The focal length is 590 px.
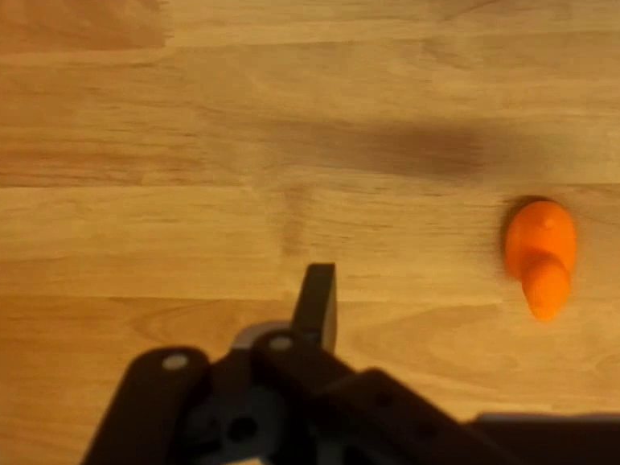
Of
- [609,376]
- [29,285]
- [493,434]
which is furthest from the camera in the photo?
[29,285]

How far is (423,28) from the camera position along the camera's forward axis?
274 mm

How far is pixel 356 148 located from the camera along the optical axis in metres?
0.311

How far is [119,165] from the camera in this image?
34.9cm

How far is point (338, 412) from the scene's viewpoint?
0.294 ft

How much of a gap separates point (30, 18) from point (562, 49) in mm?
266

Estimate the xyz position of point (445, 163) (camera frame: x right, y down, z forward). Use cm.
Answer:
(7.1, -3.6, 30.3)

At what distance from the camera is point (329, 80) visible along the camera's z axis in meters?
0.297

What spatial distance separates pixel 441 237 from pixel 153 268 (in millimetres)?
179

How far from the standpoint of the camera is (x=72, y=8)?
31.1cm

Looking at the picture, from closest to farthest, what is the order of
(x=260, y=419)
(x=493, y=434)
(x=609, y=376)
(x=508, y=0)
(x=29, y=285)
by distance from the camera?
(x=493, y=434) < (x=260, y=419) < (x=508, y=0) < (x=609, y=376) < (x=29, y=285)

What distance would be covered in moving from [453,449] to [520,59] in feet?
0.776

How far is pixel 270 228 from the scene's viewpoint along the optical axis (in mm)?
347

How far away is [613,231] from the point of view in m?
0.298

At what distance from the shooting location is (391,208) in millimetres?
323

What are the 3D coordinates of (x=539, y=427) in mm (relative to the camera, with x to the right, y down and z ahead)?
(37, 31, 91)

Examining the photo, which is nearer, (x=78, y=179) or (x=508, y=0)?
(x=508, y=0)

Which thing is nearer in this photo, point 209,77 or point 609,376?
point 209,77

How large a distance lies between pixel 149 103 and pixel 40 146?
7.5cm

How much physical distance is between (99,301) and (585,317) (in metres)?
0.303

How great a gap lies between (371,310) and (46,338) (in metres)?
0.228

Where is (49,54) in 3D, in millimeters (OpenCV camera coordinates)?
(-135, -93, 326)

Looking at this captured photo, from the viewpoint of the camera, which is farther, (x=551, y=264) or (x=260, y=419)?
(x=551, y=264)
